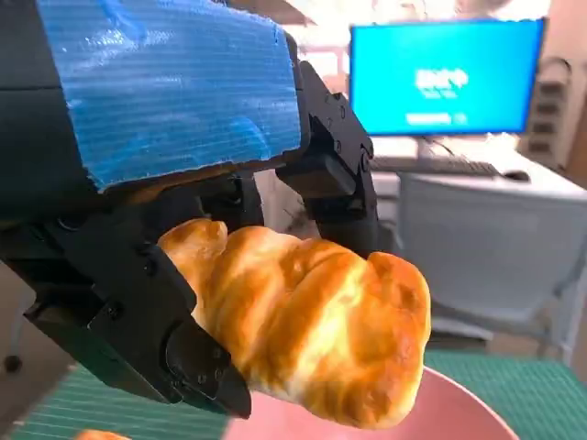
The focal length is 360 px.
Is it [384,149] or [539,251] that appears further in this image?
[384,149]

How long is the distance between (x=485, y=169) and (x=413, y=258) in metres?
0.391

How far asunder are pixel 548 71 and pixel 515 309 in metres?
3.352

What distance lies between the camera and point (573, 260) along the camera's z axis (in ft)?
2.678

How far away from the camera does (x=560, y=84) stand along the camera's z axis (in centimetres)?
328.7

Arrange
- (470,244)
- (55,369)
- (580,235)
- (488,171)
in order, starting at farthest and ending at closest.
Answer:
(55,369) → (488,171) → (470,244) → (580,235)

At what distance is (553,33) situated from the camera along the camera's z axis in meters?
3.185

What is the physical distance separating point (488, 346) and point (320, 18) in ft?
10.872

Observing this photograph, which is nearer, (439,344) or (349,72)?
(349,72)

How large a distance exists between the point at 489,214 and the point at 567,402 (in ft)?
1.930

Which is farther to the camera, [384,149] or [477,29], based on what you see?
[384,149]

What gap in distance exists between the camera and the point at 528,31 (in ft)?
3.346

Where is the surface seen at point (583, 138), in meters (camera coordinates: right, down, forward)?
(2.635, -0.755, 3.222)

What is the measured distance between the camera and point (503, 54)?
104.7 centimetres

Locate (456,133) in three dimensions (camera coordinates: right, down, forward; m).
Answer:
(0.523, -0.284, 1.144)

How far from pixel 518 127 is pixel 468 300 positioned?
0.573 m

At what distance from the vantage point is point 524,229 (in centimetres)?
85.5

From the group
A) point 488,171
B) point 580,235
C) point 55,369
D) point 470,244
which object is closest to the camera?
point 580,235

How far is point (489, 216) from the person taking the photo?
889mm

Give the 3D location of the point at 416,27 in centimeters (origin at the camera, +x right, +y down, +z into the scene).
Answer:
(36.5, -57.5, 104.9)

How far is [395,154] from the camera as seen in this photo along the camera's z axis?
1.311m

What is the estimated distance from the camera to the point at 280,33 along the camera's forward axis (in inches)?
3.07

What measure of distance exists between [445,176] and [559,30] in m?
3.204
